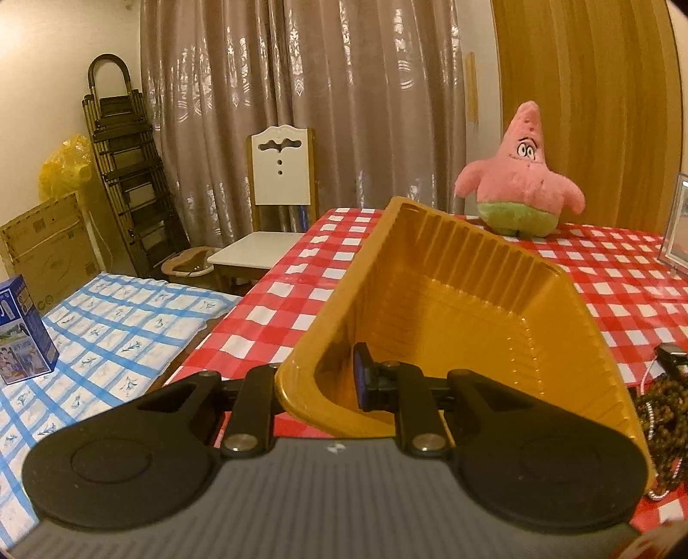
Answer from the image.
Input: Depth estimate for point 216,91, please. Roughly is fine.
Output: 1.5m
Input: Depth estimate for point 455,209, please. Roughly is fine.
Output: 1.4m
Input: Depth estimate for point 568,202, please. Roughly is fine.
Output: 0.5m
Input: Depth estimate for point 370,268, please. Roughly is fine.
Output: 0.2m
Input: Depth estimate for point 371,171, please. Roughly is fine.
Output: 1.5m
